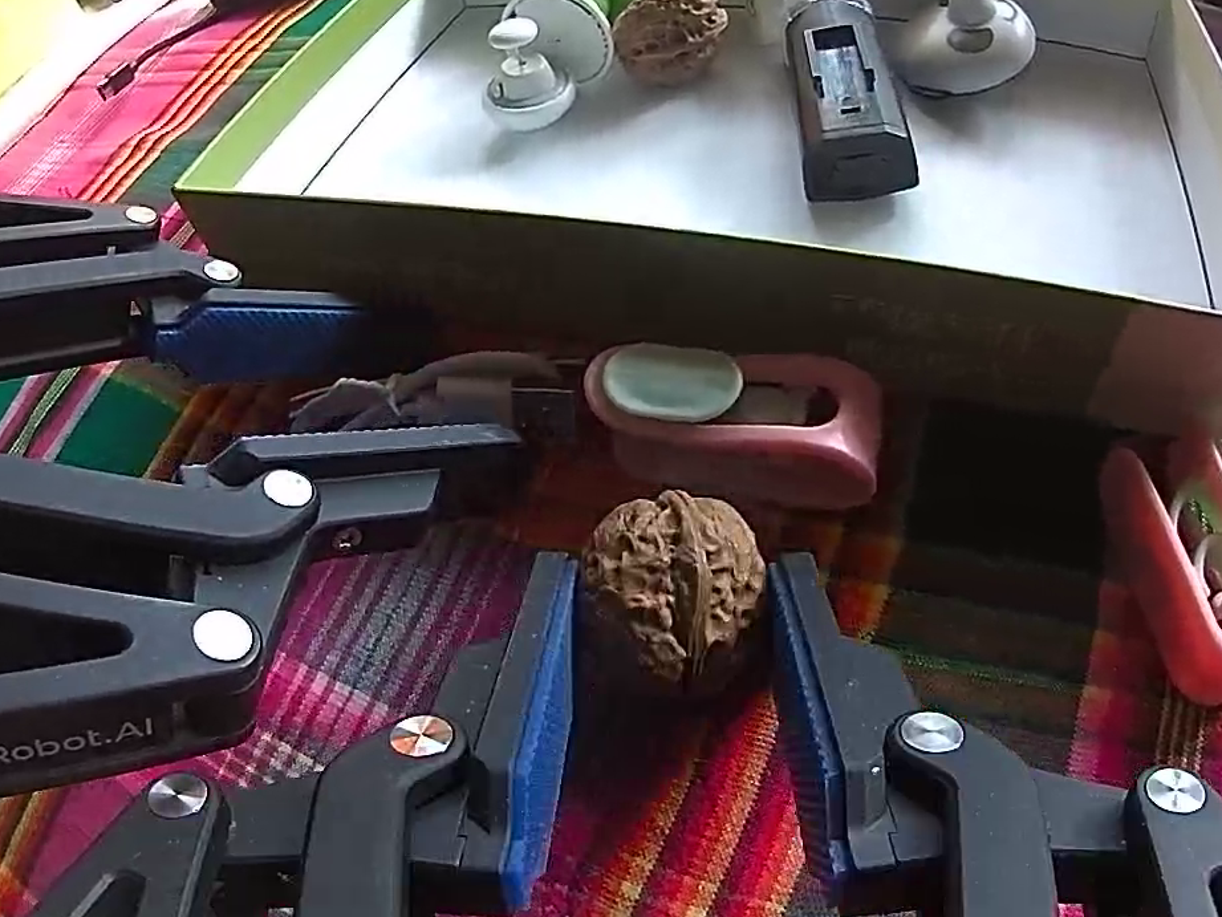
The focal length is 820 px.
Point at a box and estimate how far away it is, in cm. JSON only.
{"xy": [1086, 254], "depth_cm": 16.8}
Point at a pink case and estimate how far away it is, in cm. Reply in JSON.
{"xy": [739, 463], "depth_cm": 12.9}
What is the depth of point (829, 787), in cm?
7.2
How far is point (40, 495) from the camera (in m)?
0.080
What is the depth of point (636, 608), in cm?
10.7
